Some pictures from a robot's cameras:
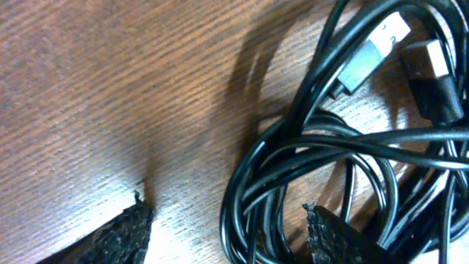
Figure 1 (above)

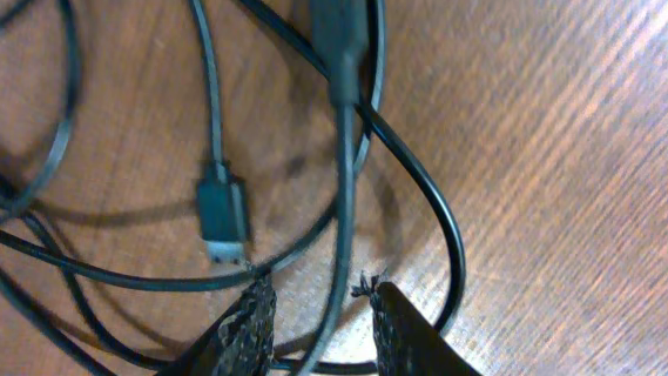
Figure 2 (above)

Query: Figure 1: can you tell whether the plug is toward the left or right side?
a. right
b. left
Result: a
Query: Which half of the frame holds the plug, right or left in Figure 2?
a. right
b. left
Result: b
